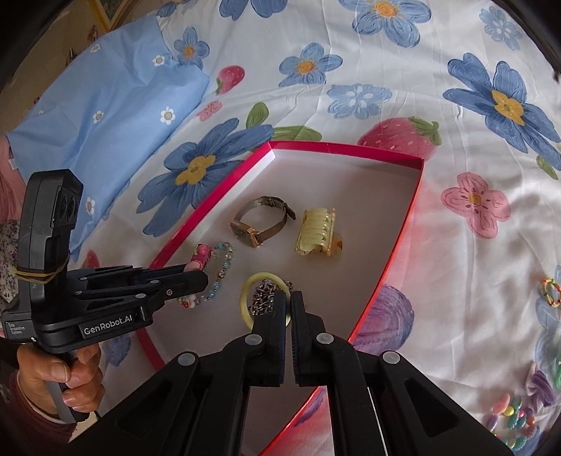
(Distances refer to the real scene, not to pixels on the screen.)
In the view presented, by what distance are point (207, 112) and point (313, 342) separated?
55.7cm

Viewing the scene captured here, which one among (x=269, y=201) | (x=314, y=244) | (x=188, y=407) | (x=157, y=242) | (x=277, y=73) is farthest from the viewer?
(x=277, y=73)

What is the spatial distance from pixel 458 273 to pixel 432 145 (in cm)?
16.2

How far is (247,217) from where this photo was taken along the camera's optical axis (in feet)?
0.775

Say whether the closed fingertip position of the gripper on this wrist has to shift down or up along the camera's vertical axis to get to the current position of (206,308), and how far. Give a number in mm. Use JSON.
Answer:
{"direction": "down", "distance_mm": 25}

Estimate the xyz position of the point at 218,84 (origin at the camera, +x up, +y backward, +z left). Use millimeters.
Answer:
(445, -479, 187)

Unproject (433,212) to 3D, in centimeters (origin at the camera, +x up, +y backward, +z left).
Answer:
(2.5, -15.9, -13.4)

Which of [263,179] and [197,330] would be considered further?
[263,179]

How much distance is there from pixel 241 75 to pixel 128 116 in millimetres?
331

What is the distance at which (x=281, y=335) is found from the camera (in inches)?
3.27

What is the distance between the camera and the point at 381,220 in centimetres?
17.3

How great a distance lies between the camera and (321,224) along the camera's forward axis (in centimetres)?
15.9

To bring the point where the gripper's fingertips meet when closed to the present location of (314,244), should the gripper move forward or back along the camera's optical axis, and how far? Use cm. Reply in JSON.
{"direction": "forward", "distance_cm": 2.7}

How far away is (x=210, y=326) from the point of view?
0.554 feet

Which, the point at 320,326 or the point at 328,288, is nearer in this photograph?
the point at 320,326

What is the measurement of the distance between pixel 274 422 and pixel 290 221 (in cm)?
17.5

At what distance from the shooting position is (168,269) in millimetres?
170

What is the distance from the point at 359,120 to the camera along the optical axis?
0.282 m

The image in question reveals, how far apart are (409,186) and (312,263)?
0.120 meters

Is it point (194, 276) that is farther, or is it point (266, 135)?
point (266, 135)

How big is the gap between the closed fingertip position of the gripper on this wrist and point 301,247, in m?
0.047

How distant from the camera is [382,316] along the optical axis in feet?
0.419

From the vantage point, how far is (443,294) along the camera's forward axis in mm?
119

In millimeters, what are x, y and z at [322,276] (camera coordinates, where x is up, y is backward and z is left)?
(-28, -164, -29)

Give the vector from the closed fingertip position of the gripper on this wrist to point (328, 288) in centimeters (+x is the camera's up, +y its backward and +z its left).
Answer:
(0.1, -2.7, -3.2)

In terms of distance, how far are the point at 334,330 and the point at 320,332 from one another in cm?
5.6

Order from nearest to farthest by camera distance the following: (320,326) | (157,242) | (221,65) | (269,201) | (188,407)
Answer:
(188,407)
(320,326)
(269,201)
(157,242)
(221,65)
